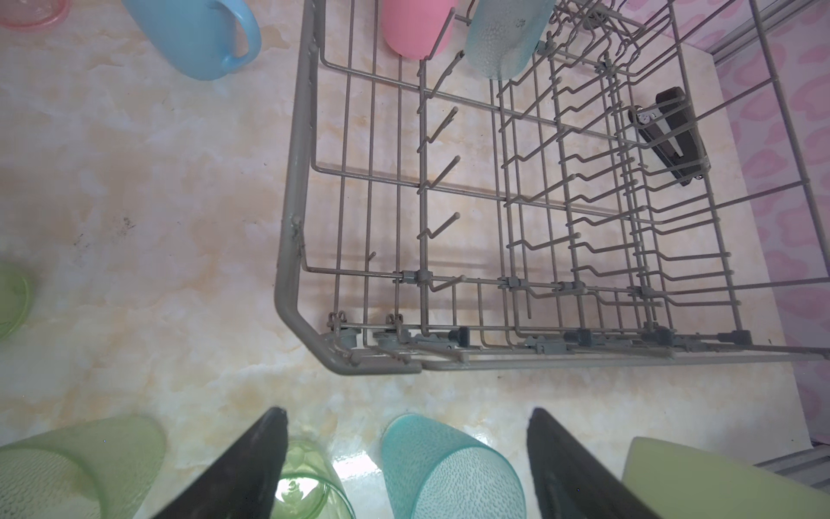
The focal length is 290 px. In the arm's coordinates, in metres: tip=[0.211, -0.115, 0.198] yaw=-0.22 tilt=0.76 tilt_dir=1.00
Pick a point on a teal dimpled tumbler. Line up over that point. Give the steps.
Teal dimpled tumbler: at (448, 476)
Spot straight below the gripper: (336, 368)
Error right in the picture ≈ 0.055 m
Error up in the picture ≈ -0.049 m
Picture right, in the arm's axes = (cos(yaw), sin(yaw)) = (cos(-0.22), sin(-0.22)) = (0.976, -0.218)
Picture up, in the arm's axes = (-sin(yaw), cos(yaw)) = (0.218, 0.976)
Move = error right · picture right + error up · picture up = 0.055 · (0.976, -0.218) + (-0.049) · (0.218, 0.976) = (0.043, -0.060) m
New position = tip + move = (0.211, -0.115) + (0.043, -0.060) = (0.254, -0.175) m
Length of the move = √(0.043² + (-0.060)²) = 0.074 m
Lined up before moving (within 0.02 m)? 0.074 ≥ 0.02, so no
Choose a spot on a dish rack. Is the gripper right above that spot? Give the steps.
Dish rack: at (592, 240)
Spot straight below the gripper: (336, 368)
Error right in the picture ≈ 0.337 m
Error up in the picture ≈ 0.145 m
Picture right, in the arm's axes = (cos(yaw), sin(yaw)) = (cos(-0.22), sin(-0.22)) = (0.976, -0.218)
Picture up, in the arm's axes = (-sin(yaw), cos(yaw)) = (0.218, 0.976)
Move = error right · picture right + error up · picture up = 0.337 · (0.976, -0.218) + 0.145 · (0.218, 0.976) = (0.361, 0.068) m
New position = tip + move = (0.211, -0.115) + (0.361, 0.068) = (0.572, -0.047) m
Length of the move = √(0.361² + 0.068²) = 0.367 m
Lined up (within 0.02 m)? 0.367 ≥ 0.02, so no
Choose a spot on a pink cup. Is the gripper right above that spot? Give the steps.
Pink cup: at (413, 20)
Spot straight below the gripper: (336, 368)
Error right in the picture ≈ 0.049 m
Error up in the picture ≈ 0.301 m
Picture right, in the arm's axes = (cos(yaw), sin(yaw)) = (cos(-0.22), sin(-0.22)) = (0.976, -0.218)
Picture up, in the arm's axes = (-sin(yaw), cos(yaw)) = (0.218, 0.976)
Move = error right · picture right + error up · picture up = 0.049 · (0.976, -0.218) + 0.301 · (0.218, 0.976) = (0.113, 0.283) m
New position = tip + move = (0.211, -0.115) + (0.113, 0.283) = (0.324, 0.168) m
Length of the move = √(0.113² + 0.283²) = 0.305 m
Lined up (within 0.02 m)? 0.305 ≥ 0.02, so no
